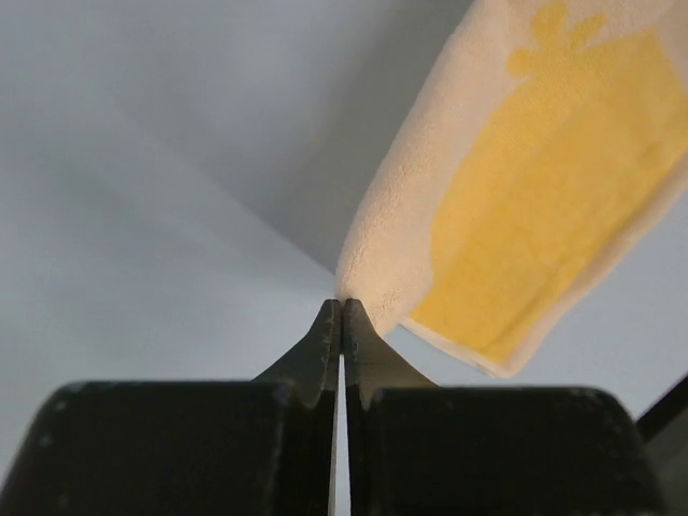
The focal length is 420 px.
**Looking at this photo, is the spot at pixel (5, 387) farther from the camera than the spot at pixel (26, 161)? Answer yes or no.**
Yes.

**Quick one: depth of the spot at pixel (57, 495)? Roughly is fine.**
30mm.

**How far away from the viewer does the spot at pixel (241, 29) sit? Roughly is fine.**
201mm.

